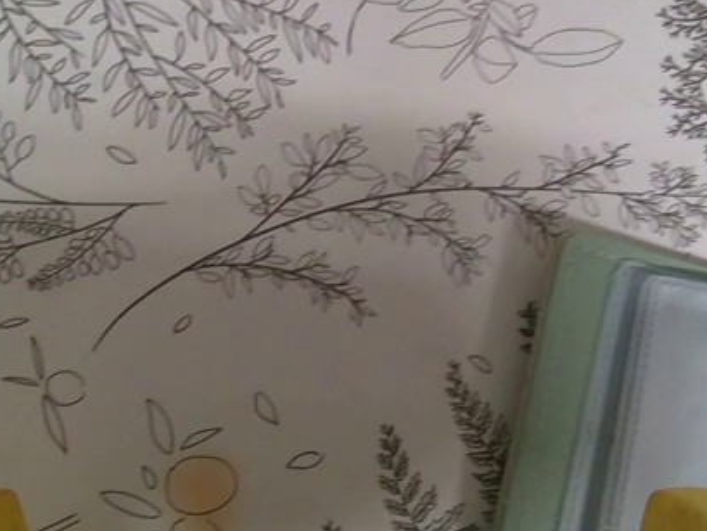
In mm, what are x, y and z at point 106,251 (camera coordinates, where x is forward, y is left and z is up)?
(125, 46, 3)

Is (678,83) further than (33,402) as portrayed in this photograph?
Yes

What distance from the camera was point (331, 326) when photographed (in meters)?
0.130

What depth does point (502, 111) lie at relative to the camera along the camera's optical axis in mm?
140

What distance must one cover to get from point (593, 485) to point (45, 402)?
103 mm

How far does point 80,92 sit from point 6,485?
73 millimetres

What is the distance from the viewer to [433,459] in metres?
0.131

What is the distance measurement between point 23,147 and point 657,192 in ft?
0.420

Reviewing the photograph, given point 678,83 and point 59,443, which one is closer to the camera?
point 59,443

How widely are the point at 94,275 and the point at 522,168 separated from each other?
0.286ft

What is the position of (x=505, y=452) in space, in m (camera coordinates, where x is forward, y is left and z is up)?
(0.133, -0.030, -0.037)

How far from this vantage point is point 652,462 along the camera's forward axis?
12.7cm

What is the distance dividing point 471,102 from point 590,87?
0.089 feet

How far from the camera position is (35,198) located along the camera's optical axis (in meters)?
0.124

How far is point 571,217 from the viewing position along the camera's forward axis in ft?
0.461

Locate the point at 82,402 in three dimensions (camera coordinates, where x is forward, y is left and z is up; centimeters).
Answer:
(12.2, 4.9, -2.5)

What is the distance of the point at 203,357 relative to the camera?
0.413ft

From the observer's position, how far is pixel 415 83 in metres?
0.137

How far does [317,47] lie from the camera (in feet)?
0.442

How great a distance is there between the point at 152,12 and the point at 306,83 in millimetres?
33
